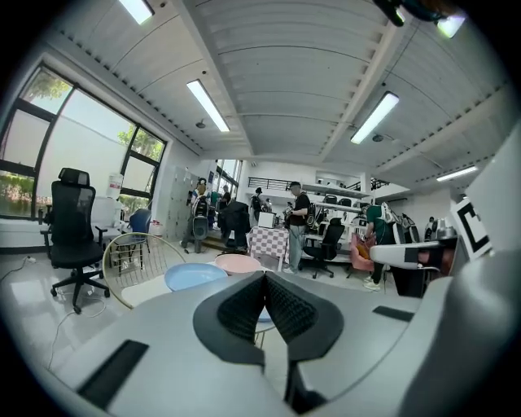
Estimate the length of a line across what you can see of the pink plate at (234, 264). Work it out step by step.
Real size ≈ 24.0 cm
Edges: (216, 264), (260, 264)
Size in pixels = 260 - 216 = 44 px
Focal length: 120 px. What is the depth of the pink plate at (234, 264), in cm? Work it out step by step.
Distance from the camera = focal length · real size / size in pixels = 120 · 24.0 / 44 = 65.5 cm
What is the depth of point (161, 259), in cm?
162.4
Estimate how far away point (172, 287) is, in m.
0.336
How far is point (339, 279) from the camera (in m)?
1.797
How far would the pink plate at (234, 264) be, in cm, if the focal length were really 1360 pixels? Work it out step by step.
Distance from the camera = focal length · real size / size in pixels = 1360 · 24.0 / 44 = 741.8 cm
